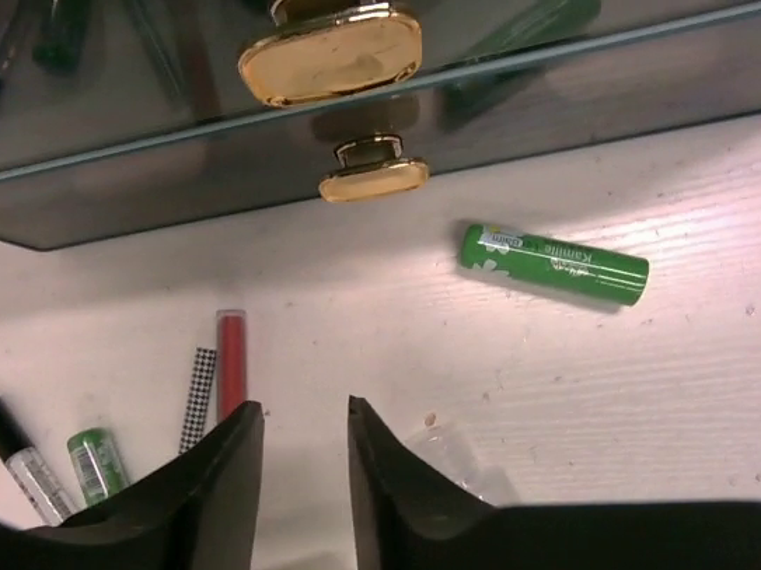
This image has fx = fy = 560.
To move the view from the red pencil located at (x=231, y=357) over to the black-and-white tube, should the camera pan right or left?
left
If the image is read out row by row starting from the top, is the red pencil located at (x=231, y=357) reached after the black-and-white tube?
no
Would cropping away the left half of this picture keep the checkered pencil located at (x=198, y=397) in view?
no
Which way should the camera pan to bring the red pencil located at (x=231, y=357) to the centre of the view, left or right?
left
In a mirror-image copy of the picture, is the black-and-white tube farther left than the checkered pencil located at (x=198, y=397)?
no
